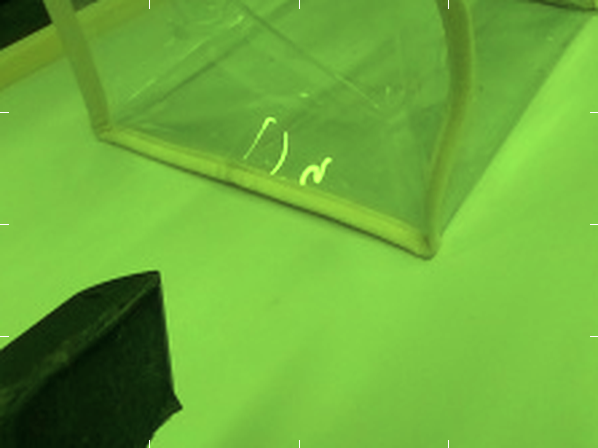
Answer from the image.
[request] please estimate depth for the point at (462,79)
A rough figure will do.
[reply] 211 millimeters
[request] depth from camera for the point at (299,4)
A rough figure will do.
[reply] 419 millimeters
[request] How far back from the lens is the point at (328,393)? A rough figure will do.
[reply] 213 millimeters
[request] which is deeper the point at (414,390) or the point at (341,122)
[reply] The point at (341,122)
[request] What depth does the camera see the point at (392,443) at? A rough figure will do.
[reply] 195 millimeters
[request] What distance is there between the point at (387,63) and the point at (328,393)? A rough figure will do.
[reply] 219 millimeters
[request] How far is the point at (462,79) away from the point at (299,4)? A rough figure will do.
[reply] 237 millimeters
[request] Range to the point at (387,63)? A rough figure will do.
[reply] 356 millimeters
